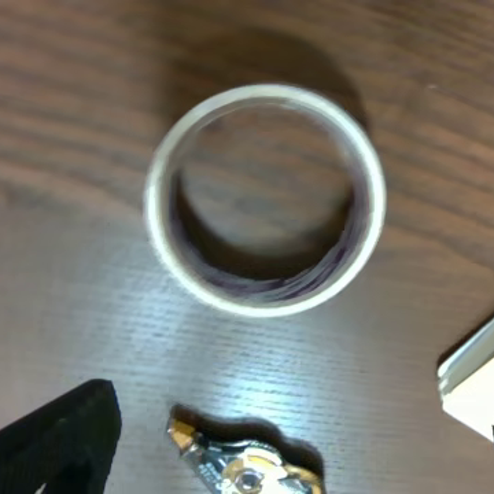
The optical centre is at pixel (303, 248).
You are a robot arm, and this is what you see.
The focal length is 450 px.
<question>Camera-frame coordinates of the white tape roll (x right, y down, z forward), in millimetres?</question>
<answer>[-26, 20, 185]</answer>
